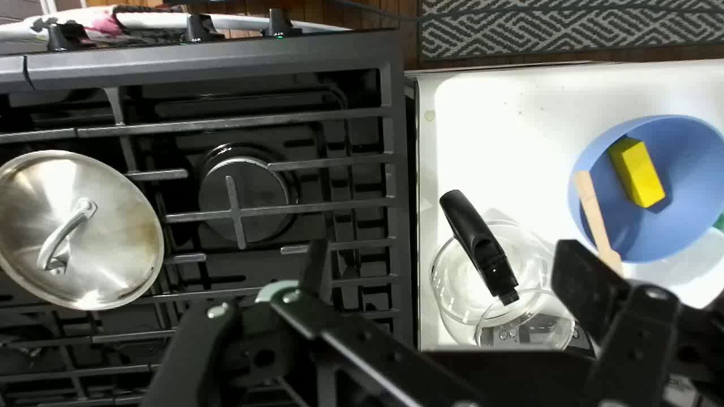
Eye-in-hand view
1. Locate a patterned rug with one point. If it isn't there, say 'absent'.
572,27
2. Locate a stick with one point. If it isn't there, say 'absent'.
594,217
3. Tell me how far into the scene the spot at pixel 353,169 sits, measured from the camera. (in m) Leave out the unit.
0.496
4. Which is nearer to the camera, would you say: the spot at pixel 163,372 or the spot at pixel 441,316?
spot at pixel 163,372
